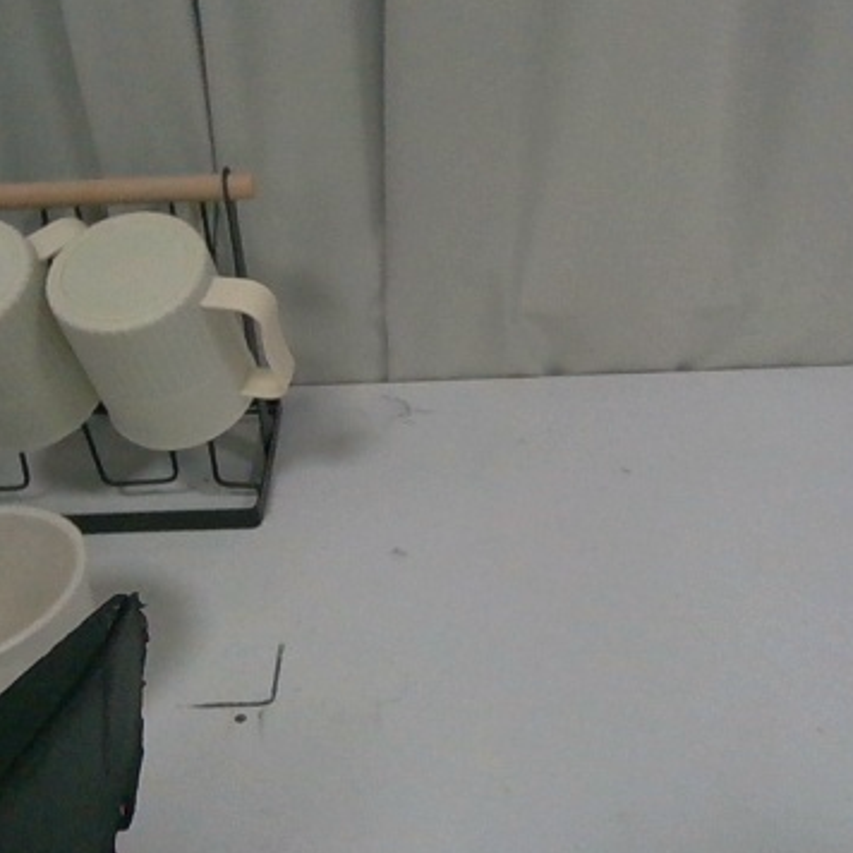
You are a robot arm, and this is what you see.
For a two-finger grasp, how wide is the cup at (147,315)?
[A] 9 centimeters
[B] 17 centimeters
Answer:
A
What's the depth of the cup at (147,315) in this frame?
[A] 22 centimeters
[B] 79 centimeters
[C] 42 centimeters
Answer:
C
